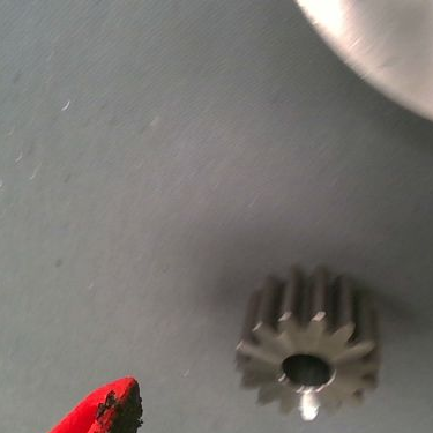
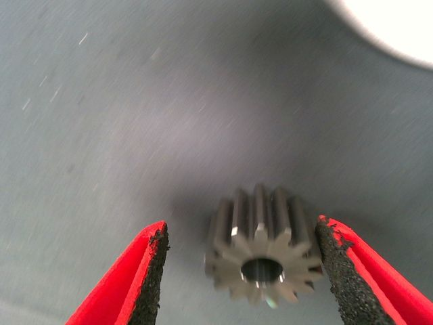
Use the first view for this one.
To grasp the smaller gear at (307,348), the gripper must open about 4 cm.
